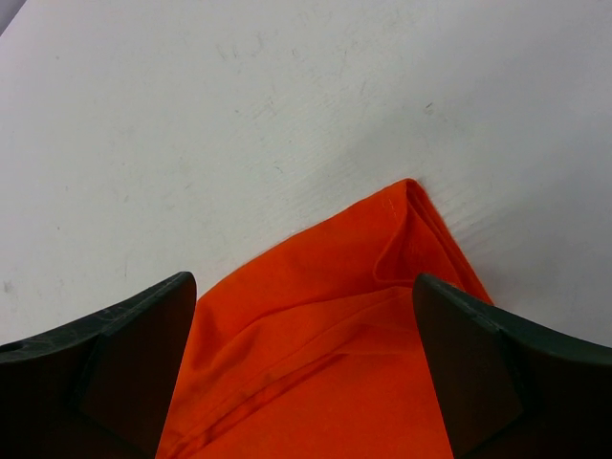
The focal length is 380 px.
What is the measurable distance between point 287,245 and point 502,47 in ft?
0.518

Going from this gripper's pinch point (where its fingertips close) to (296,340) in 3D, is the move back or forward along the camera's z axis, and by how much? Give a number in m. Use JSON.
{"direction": "forward", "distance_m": 0.071}

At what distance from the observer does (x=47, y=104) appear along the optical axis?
14.48 inches

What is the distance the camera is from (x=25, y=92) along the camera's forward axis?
15.22 inches

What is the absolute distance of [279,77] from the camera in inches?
9.69

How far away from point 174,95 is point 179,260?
0.419ft

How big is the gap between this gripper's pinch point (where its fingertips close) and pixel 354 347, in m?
0.082

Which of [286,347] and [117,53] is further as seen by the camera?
[117,53]

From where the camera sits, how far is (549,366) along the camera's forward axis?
6.3cm

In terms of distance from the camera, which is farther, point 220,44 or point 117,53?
point 117,53

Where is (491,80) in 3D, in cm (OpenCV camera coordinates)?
(9.5, -7.5, 18.9)

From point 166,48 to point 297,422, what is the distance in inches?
11.38

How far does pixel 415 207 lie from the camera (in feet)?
0.663

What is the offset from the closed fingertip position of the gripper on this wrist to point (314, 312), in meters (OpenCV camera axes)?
(0.009, 0.029, 0.067)

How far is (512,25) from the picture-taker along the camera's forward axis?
0.608 feet

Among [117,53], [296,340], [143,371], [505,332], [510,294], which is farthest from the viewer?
[117,53]

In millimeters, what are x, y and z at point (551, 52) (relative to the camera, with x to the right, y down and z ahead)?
(118, -84, 177)

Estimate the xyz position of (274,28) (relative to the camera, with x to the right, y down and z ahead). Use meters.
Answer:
(-0.019, -0.134, 0.250)

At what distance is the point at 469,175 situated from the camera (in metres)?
0.192

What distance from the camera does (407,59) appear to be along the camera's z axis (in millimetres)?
209

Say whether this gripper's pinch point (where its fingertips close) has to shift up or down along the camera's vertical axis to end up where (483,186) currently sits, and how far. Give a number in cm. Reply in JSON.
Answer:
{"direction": "up", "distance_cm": 4.0}

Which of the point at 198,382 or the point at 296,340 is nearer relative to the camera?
the point at 296,340

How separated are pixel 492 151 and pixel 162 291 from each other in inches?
6.55

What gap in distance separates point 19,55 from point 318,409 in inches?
18.00

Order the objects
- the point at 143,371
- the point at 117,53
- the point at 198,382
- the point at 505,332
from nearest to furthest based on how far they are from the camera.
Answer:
the point at 505,332
the point at 143,371
the point at 198,382
the point at 117,53

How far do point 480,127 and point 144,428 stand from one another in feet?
0.632

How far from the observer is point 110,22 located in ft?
1.076
